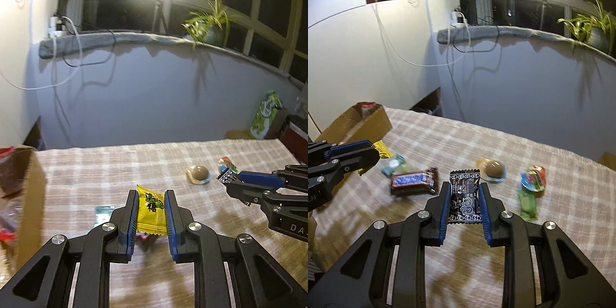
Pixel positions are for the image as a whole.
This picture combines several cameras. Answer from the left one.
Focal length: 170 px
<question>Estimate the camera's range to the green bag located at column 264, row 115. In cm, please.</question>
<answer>Its depth is about 76.8 cm.</answer>
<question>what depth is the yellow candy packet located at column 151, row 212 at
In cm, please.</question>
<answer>It's roughly 11.2 cm from the lens.</answer>
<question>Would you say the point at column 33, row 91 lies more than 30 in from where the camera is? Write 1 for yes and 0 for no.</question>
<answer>0</answer>
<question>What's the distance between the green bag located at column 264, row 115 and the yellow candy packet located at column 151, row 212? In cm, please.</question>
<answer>Estimated: 93.7 cm.</answer>
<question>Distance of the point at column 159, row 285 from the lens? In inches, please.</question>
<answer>It's about 5.6 in away.</answer>
